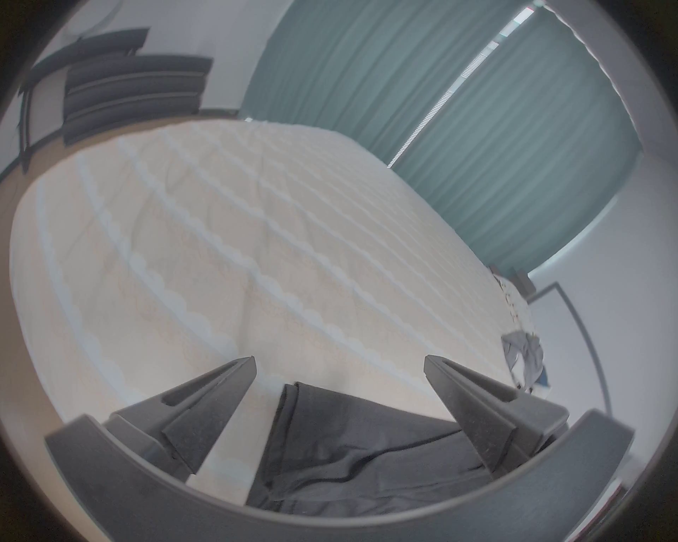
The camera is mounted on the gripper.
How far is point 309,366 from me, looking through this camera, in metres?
~0.158 m
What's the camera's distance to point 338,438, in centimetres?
~11.8 cm
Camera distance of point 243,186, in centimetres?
~24.3 cm
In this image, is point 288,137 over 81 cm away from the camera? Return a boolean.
False
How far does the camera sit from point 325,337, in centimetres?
~18.5 cm
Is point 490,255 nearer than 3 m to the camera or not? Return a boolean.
True
